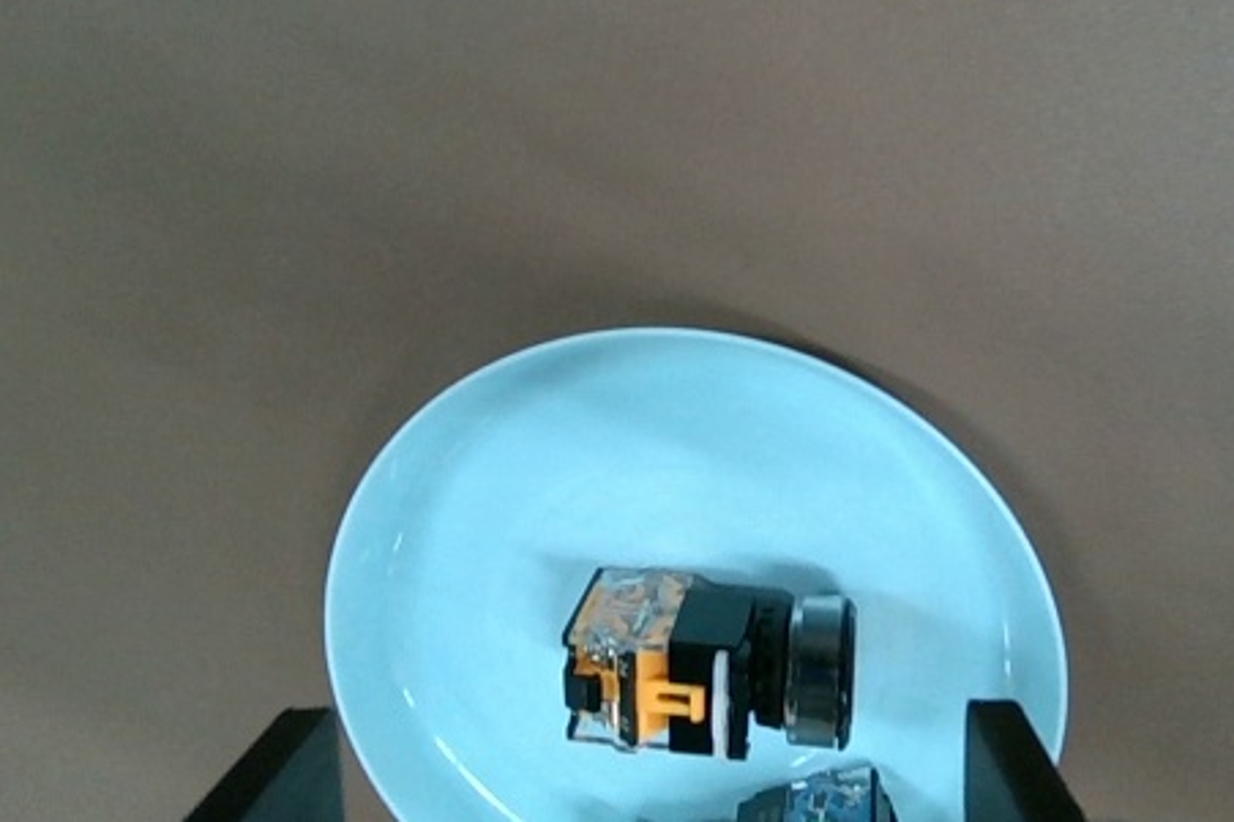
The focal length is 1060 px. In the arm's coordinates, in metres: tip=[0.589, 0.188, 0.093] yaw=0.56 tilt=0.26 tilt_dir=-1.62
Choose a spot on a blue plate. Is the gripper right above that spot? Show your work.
Blue plate: pixel (722, 454)
Where the gripper would land: (744, 457)
Error right in the image ≈ -0.005 m
Error up in the image ≈ 0.001 m
Image right, in the arm's axes = (cos(yaw), sin(yaw)) = (cos(0.56), sin(0.56)) = (0.847, 0.531)
Image up, in the arm's axes = (-sin(yaw), cos(yaw)) = (-0.531, 0.847)
Move = error right × image right + error up × image up = -0.005 × (0.847, 0.531) + 0.001 × (-0.531, 0.847) = (-0.005, -0.002) m
Target = tip + move = (0.589, 0.188) + (-0.005, -0.002) = (0.584, 0.186) m
Length of the move = √((-0.005)² + (-0.002)²) = 0.005 m
Lined up (within 0.02 m)? 0.005 < 0.02, so yes
